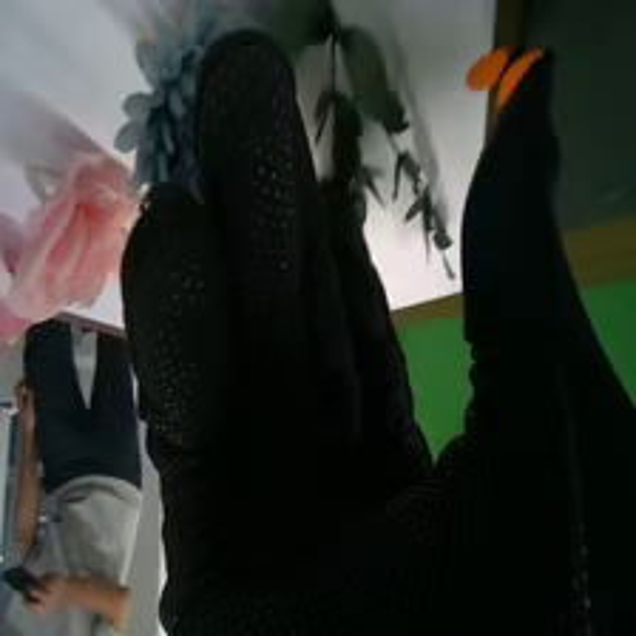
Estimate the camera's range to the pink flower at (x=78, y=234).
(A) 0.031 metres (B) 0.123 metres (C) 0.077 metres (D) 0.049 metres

(B)

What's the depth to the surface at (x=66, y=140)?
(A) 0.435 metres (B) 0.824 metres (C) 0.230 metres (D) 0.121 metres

(D)

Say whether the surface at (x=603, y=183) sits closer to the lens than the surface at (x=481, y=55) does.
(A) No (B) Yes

(A)

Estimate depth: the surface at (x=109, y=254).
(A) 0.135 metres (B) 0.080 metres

(A)

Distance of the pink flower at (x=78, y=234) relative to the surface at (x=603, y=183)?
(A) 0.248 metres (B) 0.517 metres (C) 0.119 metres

(A)

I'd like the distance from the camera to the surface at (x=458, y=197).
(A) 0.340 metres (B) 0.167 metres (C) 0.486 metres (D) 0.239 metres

(B)

